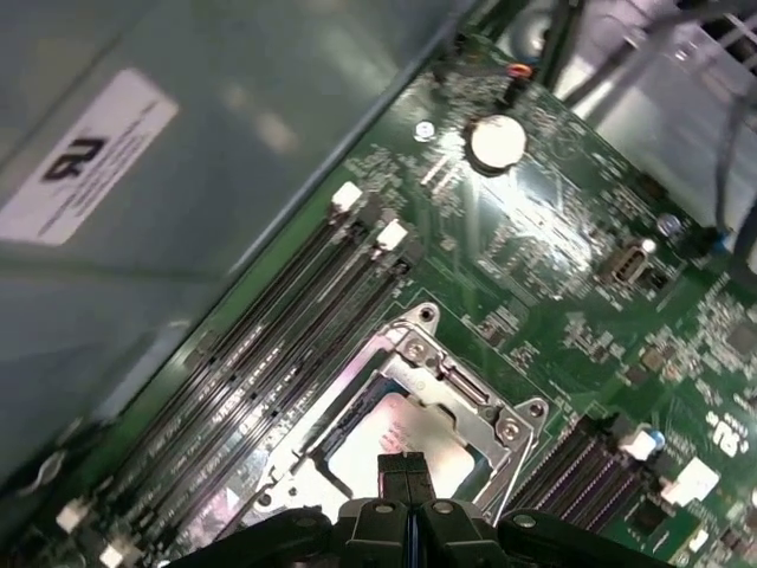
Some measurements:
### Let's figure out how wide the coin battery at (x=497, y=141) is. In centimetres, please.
2.3 cm

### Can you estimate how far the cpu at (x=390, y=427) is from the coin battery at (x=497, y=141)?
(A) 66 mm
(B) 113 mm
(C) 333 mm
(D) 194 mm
(B)

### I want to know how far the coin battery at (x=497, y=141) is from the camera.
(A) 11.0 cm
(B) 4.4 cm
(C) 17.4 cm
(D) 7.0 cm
(C)

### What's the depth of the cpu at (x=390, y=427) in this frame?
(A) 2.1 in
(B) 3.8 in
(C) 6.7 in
(C)

